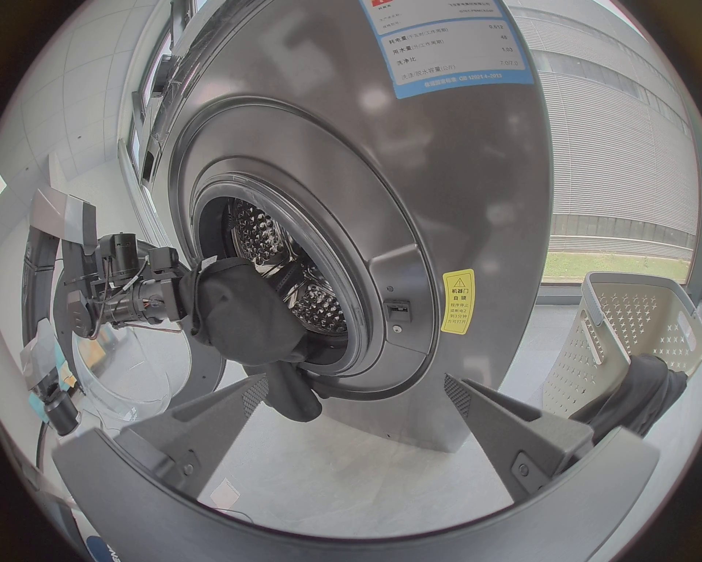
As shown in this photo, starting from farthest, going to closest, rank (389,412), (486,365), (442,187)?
1. (389,412)
2. (486,365)
3. (442,187)

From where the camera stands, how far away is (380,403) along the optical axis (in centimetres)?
26.0

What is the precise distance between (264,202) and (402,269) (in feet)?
0.41

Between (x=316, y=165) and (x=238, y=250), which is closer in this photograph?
(x=316, y=165)

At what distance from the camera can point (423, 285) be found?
12.4 cm

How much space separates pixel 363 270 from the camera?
0.479 feet

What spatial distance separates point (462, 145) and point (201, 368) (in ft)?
1.72

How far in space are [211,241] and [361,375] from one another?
31.9 cm

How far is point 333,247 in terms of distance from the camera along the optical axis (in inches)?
5.70

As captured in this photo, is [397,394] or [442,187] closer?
[442,187]

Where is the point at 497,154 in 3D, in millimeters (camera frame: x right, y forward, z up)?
(66, 63, 57)

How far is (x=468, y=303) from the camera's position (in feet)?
0.36

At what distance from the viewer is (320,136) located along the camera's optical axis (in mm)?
96

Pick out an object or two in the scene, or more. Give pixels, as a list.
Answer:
- glass door (134, 368)

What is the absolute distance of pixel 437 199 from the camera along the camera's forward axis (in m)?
0.09

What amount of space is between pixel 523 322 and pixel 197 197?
0.35 meters

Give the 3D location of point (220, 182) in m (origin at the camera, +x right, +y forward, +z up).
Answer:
(-0.134, 0.156, 0.101)

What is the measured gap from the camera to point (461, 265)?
0.10m
